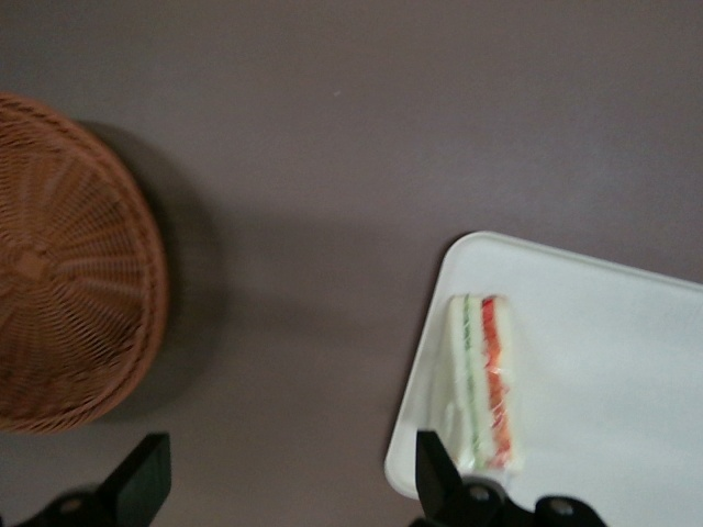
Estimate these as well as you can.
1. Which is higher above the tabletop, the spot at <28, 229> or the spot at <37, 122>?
spot at <37, 122>
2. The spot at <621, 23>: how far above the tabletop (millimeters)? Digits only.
0
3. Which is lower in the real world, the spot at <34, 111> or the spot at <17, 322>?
spot at <17, 322>
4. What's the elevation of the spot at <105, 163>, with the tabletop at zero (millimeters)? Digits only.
53
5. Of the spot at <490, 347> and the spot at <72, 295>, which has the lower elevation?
spot at <72, 295>
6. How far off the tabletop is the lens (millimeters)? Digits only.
382
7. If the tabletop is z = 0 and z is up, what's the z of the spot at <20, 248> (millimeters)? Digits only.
20
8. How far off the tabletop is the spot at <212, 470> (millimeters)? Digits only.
0
